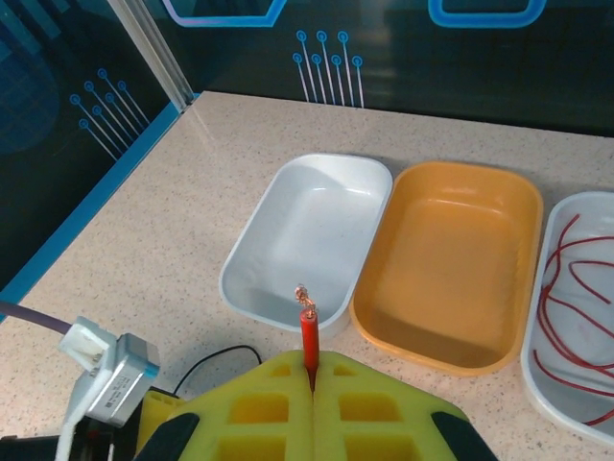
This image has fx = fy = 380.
How wide must the gripper open to fit around the orange tray at [442, 295]? Answer in cm.
=> 16.2 centimetres
Which is further off, the shallow white plastic tray at [308, 234] or the orange tray at [442, 295]?
=> The shallow white plastic tray
